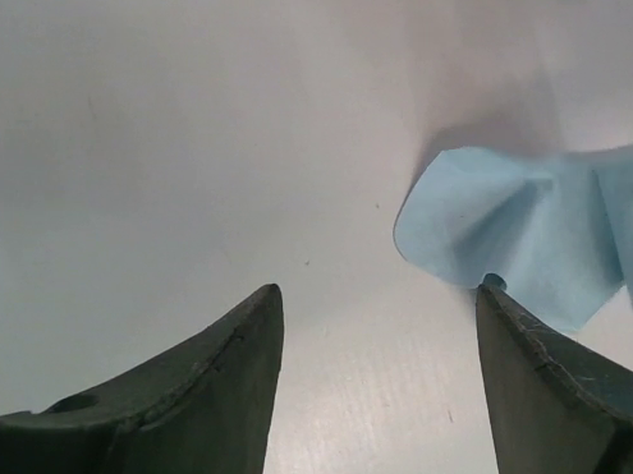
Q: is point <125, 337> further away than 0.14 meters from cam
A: Yes.
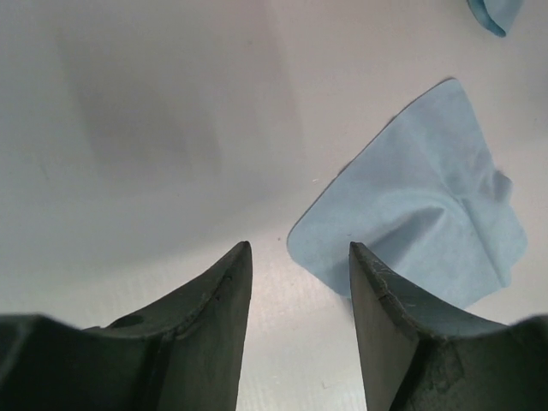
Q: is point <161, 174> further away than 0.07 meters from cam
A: Yes.
